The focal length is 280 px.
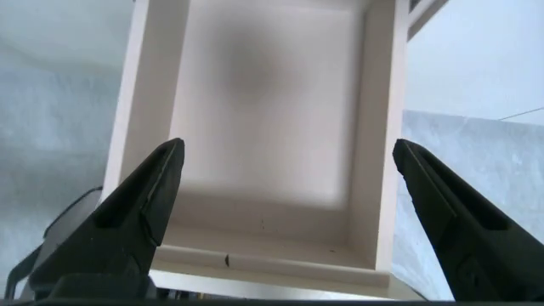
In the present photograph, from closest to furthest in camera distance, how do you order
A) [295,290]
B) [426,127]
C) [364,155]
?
[295,290] → [364,155] → [426,127]

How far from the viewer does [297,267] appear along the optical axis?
1.080 feet

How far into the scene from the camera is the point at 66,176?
31.87 inches

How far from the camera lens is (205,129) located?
0.481 m

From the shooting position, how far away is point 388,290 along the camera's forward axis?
31.3cm

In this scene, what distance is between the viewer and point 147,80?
0.407 meters

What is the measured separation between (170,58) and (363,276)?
0.429 m

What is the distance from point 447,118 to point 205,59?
704mm

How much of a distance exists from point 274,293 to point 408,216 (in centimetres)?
61.0

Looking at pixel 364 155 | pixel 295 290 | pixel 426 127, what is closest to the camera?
pixel 295 290

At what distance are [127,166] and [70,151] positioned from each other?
59.3 centimetres

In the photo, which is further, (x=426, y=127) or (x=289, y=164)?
(x=426, y=127)

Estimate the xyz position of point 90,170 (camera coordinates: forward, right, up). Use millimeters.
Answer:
(808, -532, -53)

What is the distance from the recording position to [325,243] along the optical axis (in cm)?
44.1

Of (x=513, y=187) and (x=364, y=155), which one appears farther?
(x=513, y=187)

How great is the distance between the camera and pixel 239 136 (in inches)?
18.76

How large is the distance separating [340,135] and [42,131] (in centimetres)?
88.1

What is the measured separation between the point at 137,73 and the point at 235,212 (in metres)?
0.259

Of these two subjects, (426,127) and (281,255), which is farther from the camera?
(426,127)

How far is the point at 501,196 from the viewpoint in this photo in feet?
2.620

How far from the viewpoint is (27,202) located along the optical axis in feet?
2.650

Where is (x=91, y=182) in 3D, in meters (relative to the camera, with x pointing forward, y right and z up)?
(0.805, -0.528, -0.088)

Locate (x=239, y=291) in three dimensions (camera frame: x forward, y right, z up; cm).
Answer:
(29.7, -3.5, -15.1)
